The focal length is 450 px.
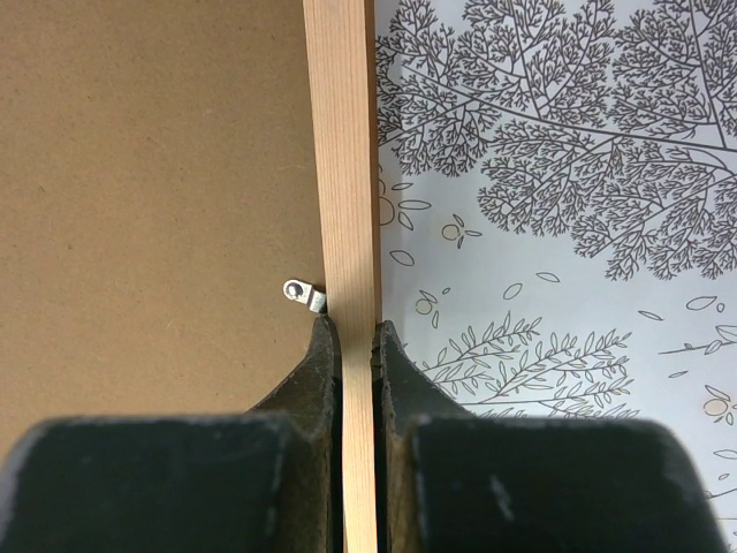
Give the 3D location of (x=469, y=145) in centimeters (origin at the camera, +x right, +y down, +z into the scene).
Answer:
(3.1, -4.0, 13.5)

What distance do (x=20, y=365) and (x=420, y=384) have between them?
17.2cm

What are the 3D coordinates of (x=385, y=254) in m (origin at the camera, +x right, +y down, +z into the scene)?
(0.006, -0.008, 0.152)

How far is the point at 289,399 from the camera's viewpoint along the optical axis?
8.5 cm

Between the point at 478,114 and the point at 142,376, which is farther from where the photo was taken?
the point at 142,376

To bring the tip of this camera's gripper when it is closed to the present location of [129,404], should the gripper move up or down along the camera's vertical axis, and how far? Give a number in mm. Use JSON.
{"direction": "down", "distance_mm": 34}

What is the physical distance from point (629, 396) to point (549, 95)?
0.111 m

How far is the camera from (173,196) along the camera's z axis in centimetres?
14.7

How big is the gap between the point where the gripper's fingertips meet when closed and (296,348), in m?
0.029

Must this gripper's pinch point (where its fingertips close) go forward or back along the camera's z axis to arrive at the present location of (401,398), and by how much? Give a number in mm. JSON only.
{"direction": "back", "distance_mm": 64}

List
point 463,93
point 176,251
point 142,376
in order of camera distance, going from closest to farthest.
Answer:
point 463,93 → point 176,251 → point 142,376

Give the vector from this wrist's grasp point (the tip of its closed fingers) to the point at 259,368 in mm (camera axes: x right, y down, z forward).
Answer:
(-38, 16, 19)

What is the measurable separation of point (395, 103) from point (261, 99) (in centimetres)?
4.0

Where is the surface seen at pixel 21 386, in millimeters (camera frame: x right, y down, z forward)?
(-140, 44, 181)

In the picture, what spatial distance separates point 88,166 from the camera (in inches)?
5.72

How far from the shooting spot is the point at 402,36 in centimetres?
12.5

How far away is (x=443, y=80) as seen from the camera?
5.05 inches

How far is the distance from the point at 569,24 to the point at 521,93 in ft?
0.066

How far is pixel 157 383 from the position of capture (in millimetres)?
175

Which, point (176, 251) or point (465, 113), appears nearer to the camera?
point (465, 113)

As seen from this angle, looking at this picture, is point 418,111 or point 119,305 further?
point 119,305

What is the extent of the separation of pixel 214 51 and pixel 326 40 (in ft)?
0.118

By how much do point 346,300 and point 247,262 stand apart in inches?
1.56

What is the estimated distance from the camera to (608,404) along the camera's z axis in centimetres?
16.5

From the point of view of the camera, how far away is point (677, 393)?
0.525 feet

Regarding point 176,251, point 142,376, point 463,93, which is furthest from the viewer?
point 142,376

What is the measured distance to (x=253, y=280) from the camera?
0.155m
